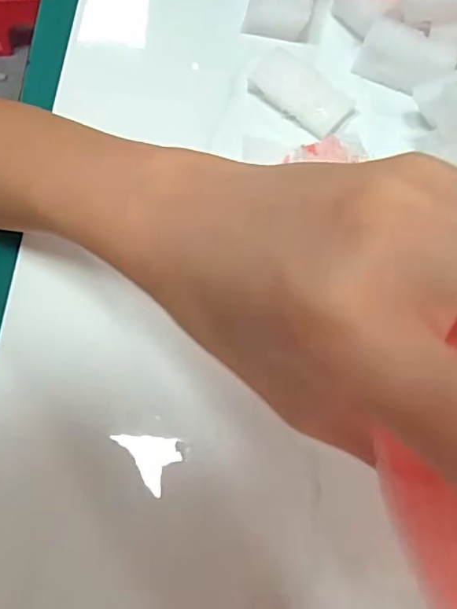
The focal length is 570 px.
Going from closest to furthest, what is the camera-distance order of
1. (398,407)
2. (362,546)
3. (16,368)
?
1. (398,407)
2. (362,546)
3. (16,368)

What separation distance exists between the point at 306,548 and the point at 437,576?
136mm

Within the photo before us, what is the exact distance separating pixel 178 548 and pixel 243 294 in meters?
0.166

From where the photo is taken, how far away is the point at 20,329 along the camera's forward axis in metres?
0.262

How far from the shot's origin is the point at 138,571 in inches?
9.74

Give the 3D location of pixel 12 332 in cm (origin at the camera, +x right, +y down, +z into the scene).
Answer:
(-9.9, 1.2, 26.2)

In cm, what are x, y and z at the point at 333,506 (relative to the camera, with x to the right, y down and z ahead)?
(3.9, 7.5, 23.8)

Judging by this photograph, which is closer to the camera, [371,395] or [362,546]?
[371,395]

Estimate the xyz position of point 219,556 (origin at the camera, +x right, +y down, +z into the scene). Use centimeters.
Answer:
(-0.5, 9.8, 24.5)

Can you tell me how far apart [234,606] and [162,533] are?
3.8cm

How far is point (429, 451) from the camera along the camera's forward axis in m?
0.094

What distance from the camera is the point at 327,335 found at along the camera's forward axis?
9.5cm

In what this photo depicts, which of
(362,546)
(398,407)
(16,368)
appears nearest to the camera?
(398,407)

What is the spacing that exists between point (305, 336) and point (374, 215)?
2.4 cm

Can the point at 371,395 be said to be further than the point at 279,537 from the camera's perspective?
No

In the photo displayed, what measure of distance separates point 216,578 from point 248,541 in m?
0.019

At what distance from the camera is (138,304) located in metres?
0.263

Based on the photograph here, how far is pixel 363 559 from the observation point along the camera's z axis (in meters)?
0.233

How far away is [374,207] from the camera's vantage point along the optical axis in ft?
0.324

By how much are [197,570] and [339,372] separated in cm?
17.8

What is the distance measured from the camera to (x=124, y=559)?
248 millimetres

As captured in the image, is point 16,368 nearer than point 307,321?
No

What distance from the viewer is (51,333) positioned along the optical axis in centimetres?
26.0
